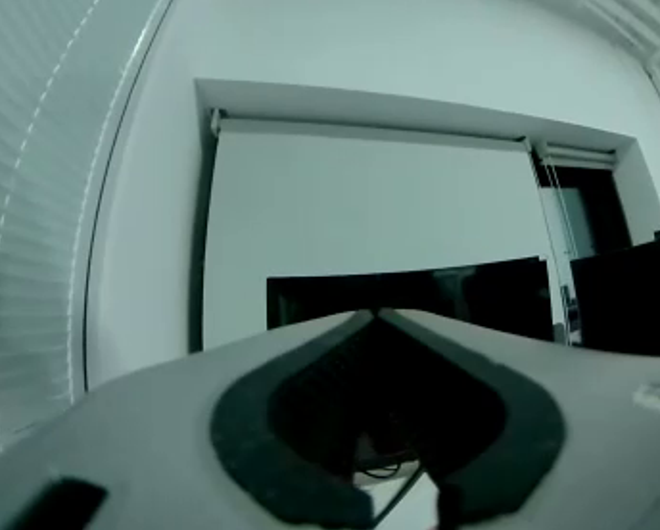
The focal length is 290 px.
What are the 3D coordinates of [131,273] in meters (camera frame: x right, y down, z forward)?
(-0.371, 0.034, 0.513)

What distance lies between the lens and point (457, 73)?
0.828 metres

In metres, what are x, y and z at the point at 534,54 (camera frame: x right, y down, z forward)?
(0.994, -0.955, 0.935)

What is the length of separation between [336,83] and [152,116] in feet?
1.714

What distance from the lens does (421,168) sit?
3.022ft

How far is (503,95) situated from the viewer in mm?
851

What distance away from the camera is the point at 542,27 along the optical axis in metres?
1.000

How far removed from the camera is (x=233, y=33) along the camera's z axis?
28.00 inches

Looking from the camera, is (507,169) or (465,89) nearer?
(465,89)

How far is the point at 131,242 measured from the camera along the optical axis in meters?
0.504

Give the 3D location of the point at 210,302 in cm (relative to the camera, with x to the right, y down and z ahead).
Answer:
(-32.1, 11.0, 79.0)

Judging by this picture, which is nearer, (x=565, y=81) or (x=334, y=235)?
(x=334, y=235)

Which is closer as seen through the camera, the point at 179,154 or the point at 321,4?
the point at 179,154

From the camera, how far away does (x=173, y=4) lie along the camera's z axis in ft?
1.451

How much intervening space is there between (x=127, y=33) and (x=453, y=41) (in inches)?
44.10

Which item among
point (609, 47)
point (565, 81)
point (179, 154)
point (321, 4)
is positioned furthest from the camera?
point (609, 47)

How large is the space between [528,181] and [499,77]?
45.2cm

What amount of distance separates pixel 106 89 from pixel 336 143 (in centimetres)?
66.8

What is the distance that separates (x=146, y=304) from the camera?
0.582 m

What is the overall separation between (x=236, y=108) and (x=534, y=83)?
1.235 m

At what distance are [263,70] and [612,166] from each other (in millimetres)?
1925

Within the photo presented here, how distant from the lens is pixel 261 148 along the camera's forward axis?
0.841 m

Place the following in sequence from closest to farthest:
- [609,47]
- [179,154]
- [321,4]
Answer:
1. [179,154]
2. [321,4]
3. [609,47]
